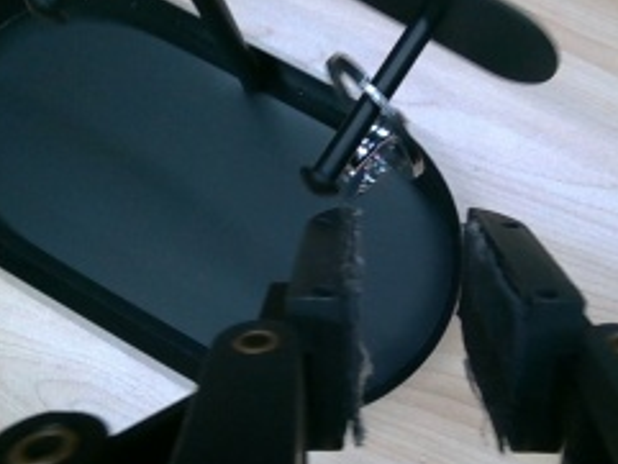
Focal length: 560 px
What is the distance between the surface at (555, 372) and the surface at (8, 137), measured point to point in mm? Number only.
324
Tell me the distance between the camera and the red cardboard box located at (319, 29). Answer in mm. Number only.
Not in frame
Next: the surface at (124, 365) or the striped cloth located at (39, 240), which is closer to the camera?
Not visible
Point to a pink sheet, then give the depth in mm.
Pink sheet not visible
From the camera, how far is the surface at (57, 344) in mm? Number only.
305
